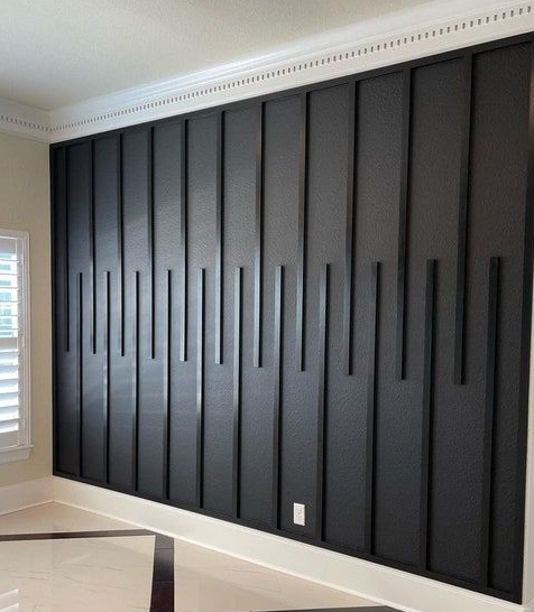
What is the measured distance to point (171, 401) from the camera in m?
3.81

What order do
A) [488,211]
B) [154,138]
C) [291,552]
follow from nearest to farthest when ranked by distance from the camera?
1. [488,211]
2. [291,552]
3. [154,138]

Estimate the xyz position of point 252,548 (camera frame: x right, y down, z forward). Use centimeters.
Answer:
(-8, 134, 344)

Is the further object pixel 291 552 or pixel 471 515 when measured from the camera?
pixel 291 552

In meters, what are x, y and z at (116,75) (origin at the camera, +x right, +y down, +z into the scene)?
(-0.87, -1.33, 3.63)

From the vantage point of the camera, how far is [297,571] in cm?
327

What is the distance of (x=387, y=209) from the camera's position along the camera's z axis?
2.99 meters

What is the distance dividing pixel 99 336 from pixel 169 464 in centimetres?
100

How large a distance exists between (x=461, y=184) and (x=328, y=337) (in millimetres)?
960

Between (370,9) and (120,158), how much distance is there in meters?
1.88

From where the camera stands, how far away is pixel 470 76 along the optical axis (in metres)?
2.75

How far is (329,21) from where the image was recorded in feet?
9.74

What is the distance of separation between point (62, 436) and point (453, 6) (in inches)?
141

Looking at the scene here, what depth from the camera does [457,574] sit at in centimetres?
280

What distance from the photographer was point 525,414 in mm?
2632

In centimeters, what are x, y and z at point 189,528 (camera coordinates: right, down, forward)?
(-47, 133, 371)

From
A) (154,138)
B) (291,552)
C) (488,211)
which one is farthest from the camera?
(154,138)

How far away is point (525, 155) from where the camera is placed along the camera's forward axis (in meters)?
2.63

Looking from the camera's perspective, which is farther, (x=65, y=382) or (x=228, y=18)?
(x=65, y=382)

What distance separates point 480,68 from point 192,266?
6.04 ft

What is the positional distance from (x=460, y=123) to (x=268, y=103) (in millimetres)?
1069

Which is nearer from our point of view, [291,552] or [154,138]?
[291,552]

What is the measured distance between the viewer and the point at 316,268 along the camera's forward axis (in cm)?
321
